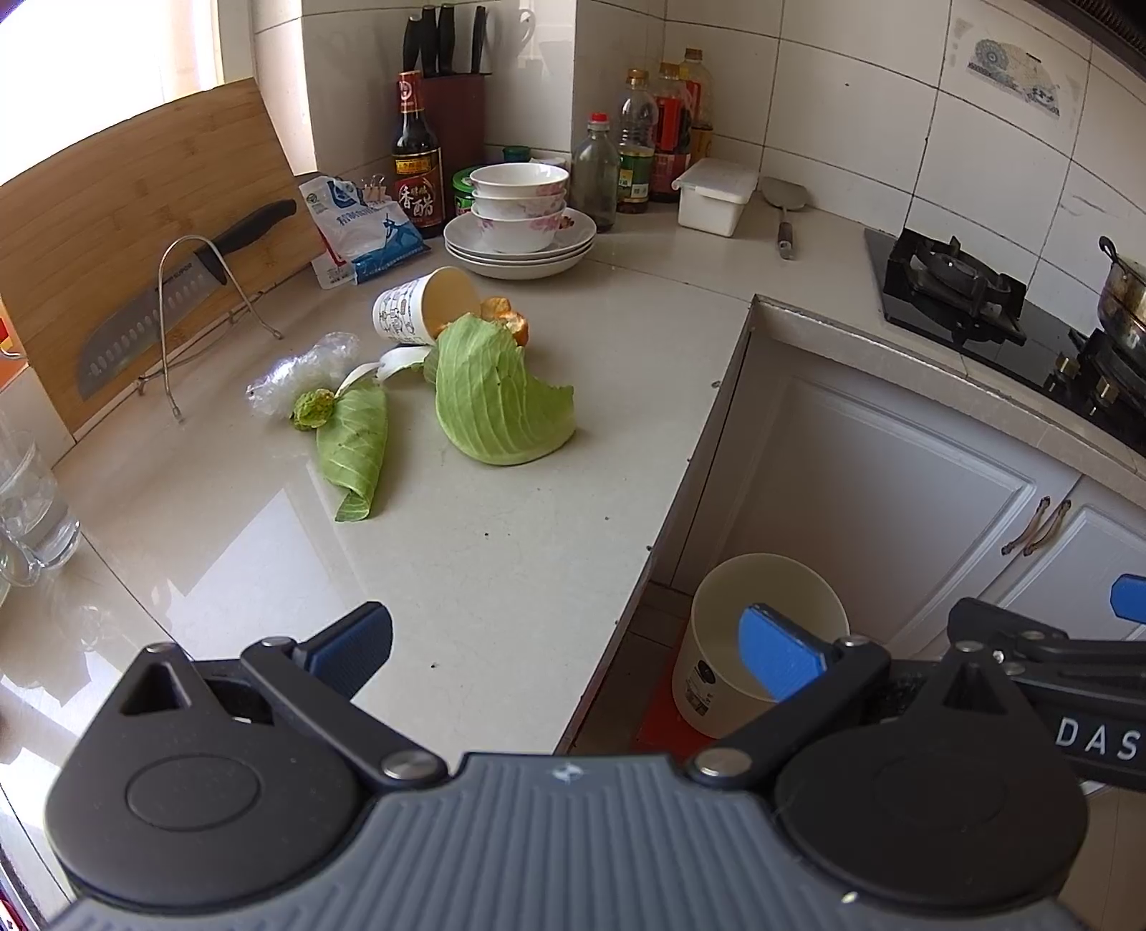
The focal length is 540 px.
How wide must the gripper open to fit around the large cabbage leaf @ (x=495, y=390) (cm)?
My estimate is 7.6 centimetres.
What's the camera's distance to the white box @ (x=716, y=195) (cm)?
Looks like 67.2 centimetres.
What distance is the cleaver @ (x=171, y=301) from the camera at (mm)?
Around 379 millimetres.
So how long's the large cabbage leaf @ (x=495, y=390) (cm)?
Probably 11.4 centimetres.
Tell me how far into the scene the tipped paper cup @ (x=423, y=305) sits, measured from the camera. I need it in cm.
40.6 centimetres or so.
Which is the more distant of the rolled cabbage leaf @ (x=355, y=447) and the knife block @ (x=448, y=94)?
The knife block is the farther one.
